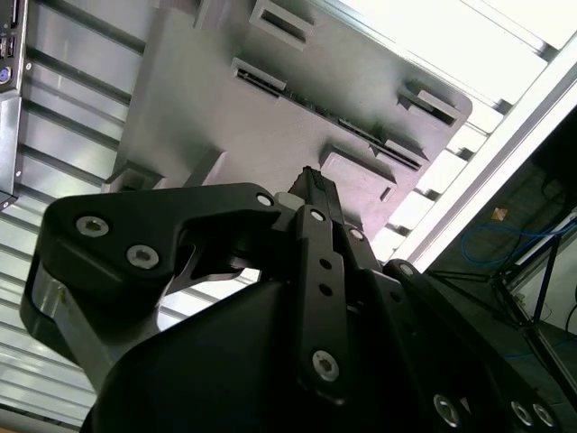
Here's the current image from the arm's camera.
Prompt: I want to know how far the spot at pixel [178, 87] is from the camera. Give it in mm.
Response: 249mm

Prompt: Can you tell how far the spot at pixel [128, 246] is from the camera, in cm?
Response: 7.6cm

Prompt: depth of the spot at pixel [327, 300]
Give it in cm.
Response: 8.3cm

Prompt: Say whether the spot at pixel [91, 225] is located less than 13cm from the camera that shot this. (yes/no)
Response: yes

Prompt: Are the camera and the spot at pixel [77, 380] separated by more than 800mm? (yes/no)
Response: no

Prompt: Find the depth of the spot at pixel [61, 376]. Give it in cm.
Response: 44.9cm

